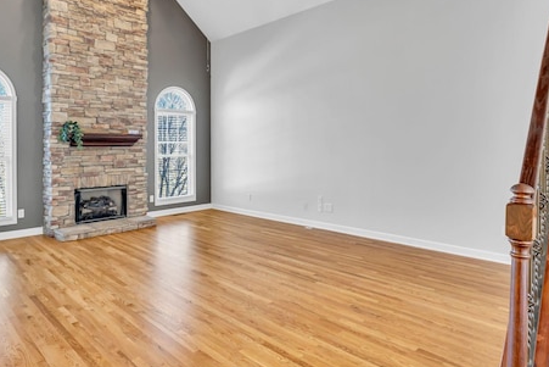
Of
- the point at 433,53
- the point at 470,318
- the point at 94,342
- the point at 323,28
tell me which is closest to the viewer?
the point at 94,342

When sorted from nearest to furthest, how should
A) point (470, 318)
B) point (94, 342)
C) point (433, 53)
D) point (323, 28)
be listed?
point (94, 342), point (470, 318), point (433, 53), point (323, 28)

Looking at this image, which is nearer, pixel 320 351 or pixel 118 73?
pixel 320 351

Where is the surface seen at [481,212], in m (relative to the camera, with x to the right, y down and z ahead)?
(2.32, 0.31, 4.68)

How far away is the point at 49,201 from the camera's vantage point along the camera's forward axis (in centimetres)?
536

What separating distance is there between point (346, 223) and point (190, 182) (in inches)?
132

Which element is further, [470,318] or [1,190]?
[1,190]

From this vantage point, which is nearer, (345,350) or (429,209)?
(345,350)

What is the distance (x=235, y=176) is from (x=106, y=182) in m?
2.49

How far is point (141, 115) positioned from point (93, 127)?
0.90 metres

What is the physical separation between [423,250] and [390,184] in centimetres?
92

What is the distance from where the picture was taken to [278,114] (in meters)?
6.62

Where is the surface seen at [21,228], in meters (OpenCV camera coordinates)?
(-3.76, 0.67, 5.30)

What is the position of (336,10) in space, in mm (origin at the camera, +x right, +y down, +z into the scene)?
(914, -2606, 5684)

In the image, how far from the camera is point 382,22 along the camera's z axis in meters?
5.26

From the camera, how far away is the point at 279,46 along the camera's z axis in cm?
650

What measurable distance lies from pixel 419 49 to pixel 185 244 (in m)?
3.96

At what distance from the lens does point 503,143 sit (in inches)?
176

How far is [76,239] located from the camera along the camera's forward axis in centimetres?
518

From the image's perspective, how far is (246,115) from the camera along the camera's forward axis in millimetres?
7171

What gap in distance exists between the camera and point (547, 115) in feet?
4.99

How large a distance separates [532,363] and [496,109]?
11.9 feet

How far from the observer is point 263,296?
3.46m
